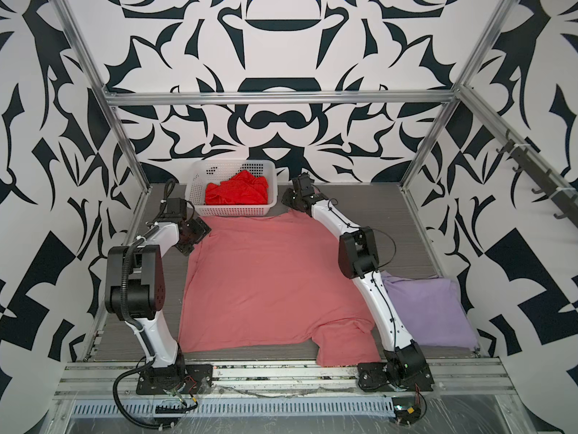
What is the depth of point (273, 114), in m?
1.03
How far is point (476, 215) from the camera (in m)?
0.87
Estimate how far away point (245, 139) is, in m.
1.11
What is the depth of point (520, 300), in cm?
70.8
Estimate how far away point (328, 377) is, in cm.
76.4
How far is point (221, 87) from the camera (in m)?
0.94
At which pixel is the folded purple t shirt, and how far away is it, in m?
(432, 308), 0.861 m
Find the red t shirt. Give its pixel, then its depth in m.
(244, 187), 1.143 m
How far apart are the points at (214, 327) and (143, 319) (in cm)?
36.2
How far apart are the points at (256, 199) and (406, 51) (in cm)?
70.9
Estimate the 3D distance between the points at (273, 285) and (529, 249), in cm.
69.8
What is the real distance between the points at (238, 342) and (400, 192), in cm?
93.9
